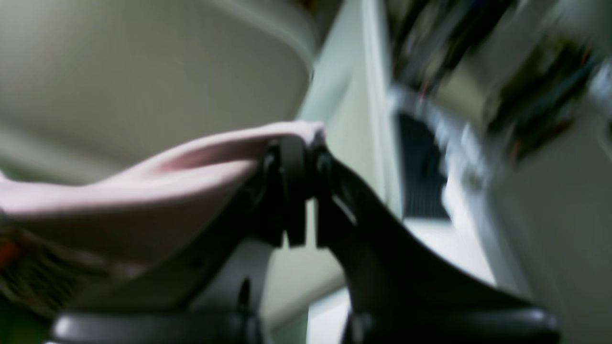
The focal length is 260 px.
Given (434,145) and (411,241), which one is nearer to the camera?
(411,241)

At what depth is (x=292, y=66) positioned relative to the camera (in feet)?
1.230

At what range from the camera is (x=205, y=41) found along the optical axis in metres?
0.364

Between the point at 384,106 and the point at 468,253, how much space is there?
0.840 meters

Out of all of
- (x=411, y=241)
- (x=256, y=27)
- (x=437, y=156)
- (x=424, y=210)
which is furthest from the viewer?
(x=437, y=156)

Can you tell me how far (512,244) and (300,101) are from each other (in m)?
1.062

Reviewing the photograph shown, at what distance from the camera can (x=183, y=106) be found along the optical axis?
44.6cm

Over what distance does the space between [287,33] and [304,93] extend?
0.091 m

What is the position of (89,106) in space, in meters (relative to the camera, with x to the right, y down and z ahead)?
(-0.401, -0.122, 0.479)

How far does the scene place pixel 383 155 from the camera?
0.266 metres

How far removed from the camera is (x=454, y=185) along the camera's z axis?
3.459ft

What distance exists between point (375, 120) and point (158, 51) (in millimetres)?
328

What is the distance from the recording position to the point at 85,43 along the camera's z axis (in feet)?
1.263

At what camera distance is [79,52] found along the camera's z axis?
0.396m

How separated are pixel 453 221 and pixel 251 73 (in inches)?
35.56

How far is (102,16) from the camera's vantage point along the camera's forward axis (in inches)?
13.96

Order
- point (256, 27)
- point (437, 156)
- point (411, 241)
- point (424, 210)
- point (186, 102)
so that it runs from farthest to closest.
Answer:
point (437, 156) > point (424, 210) > point (186, 102) > point (256, 27) > point (411, 241)

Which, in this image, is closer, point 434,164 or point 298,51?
point 298,51

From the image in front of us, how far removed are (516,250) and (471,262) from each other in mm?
250

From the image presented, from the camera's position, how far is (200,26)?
35.0 centimetres

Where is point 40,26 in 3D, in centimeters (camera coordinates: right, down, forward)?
(-38.9, -21.2, 37.4)

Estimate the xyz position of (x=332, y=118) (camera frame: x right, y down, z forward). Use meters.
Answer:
(0.043, -0.092, 0.444)
